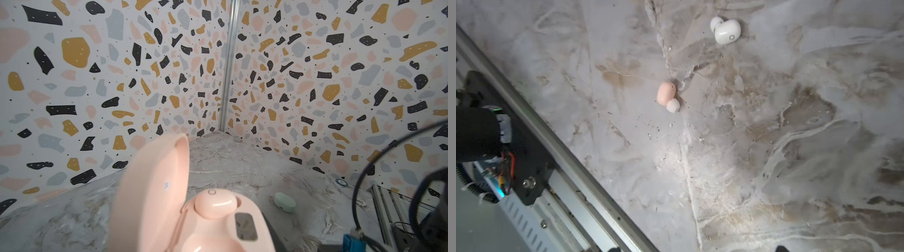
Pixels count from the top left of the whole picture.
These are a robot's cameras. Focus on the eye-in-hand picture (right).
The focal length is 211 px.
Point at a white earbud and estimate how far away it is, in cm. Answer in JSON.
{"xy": [724, 31], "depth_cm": 16.9}
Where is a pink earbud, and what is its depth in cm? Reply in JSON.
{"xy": [666, 92], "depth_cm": 19.0}
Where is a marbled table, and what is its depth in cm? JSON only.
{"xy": [857, 147], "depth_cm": 15.1}
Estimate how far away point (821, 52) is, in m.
0.158
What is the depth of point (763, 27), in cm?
17.1
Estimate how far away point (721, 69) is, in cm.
18.4
